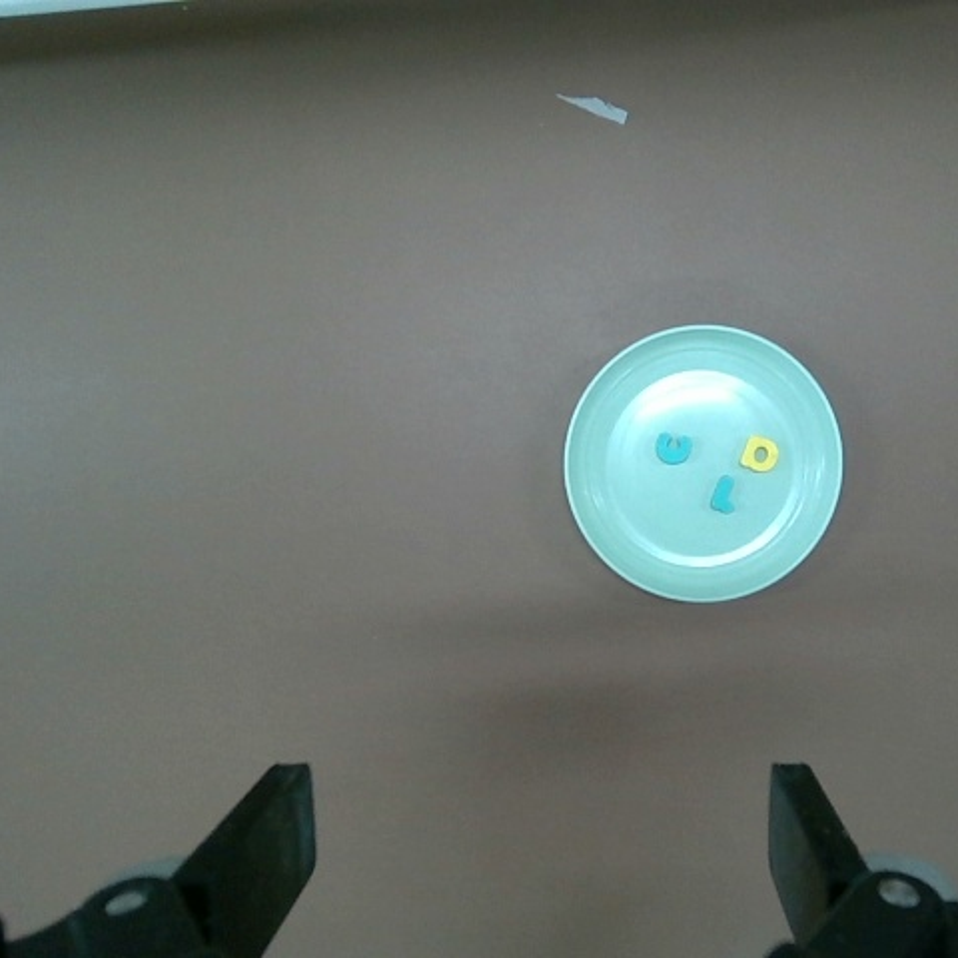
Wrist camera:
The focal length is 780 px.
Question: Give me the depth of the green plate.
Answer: 0.570 meters.

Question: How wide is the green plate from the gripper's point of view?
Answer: 0.197 meters.

